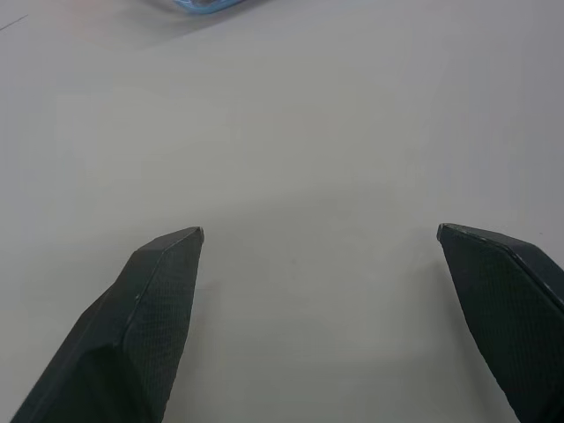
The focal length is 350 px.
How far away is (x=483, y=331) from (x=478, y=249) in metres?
0.018

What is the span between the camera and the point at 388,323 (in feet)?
0.313

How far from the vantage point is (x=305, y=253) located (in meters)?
0.110

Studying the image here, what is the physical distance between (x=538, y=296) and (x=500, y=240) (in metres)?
0.018

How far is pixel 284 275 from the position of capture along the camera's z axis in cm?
10.6

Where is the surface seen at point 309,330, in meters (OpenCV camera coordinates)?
(0.008, 0.033, 0.096)

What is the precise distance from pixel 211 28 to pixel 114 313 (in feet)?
0.629

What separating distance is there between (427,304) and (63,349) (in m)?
0.087

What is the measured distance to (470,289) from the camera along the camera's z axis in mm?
82

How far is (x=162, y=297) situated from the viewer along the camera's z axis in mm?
71

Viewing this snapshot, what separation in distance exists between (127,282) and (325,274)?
0.059 metres

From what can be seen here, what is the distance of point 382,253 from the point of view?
10.7 centimetres

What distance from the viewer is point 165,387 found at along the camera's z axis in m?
0.070

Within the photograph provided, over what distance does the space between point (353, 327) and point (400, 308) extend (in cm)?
1.4

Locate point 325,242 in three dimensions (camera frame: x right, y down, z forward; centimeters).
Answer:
(1.4, 1.0, 11.2)

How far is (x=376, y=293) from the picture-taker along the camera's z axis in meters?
0.101

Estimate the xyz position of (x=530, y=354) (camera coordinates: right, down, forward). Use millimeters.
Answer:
(47, 27, 64)

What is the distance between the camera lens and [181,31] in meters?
0.207
